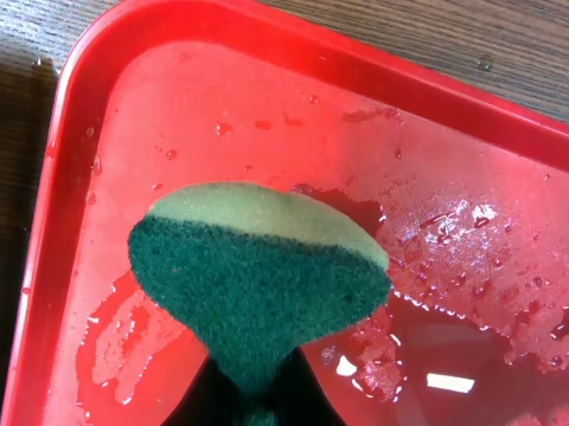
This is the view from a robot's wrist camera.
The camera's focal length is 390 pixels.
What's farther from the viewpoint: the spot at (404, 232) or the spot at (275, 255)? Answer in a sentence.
Looking at the spot at (404, 232) and the spot at (275, 255), the one further back is the spot at (404, 232).
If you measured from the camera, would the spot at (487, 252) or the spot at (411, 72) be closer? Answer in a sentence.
Comparing how far the spot at (487, 252) and the spot at (411, 72) are from the camera, the nearer is the spot at (411, 72).
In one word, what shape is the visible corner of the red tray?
Rounded
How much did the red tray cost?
I can't tell its price.
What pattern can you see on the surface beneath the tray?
It has a streaky, wood-grain pattern.
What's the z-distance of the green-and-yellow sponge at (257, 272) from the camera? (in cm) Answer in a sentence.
From the lens, the green-and-yellow sponge at (257, 272) is about 7.4 cm away.
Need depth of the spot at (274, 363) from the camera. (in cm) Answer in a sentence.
Seen from the camera, the spot at (274, 363) lies at a depth of 7.7 cm.
